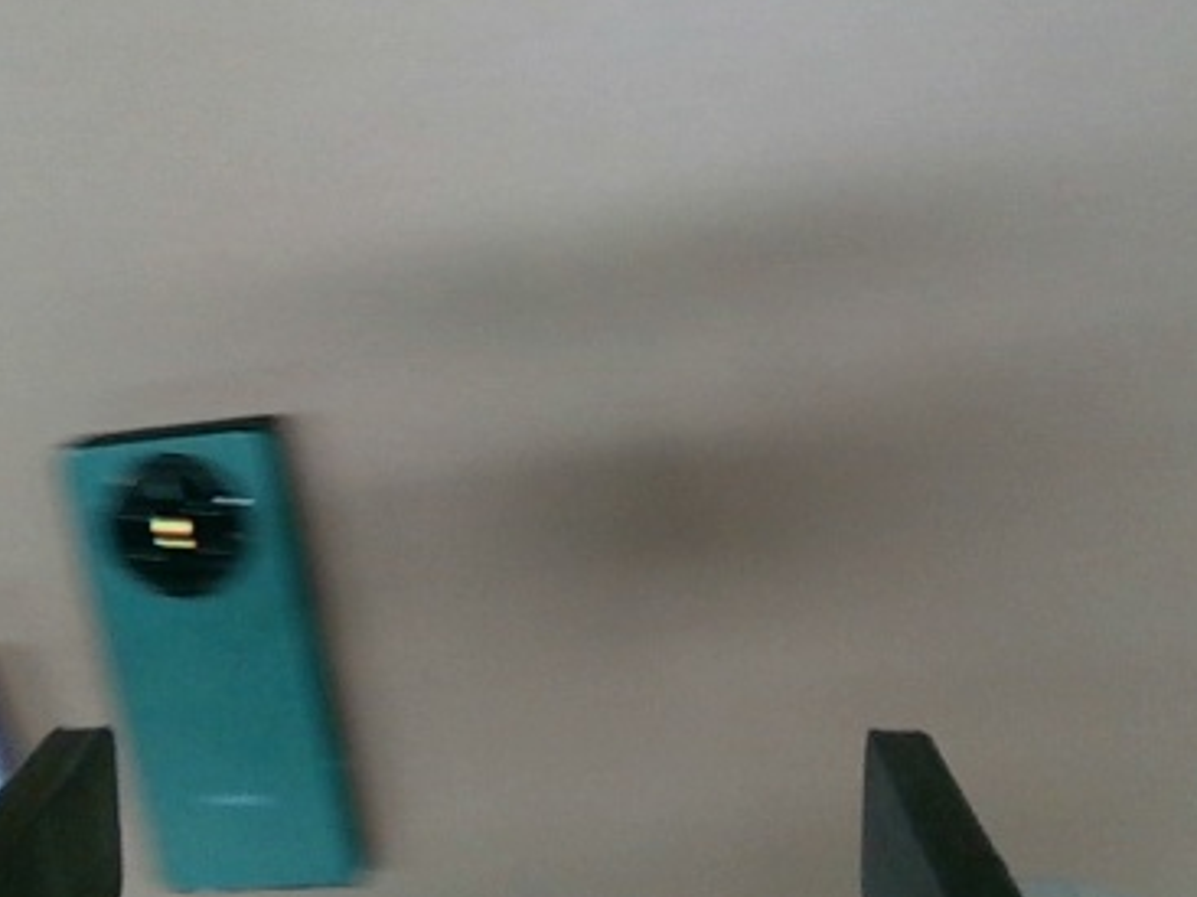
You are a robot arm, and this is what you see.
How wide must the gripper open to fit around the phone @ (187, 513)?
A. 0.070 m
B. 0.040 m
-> A
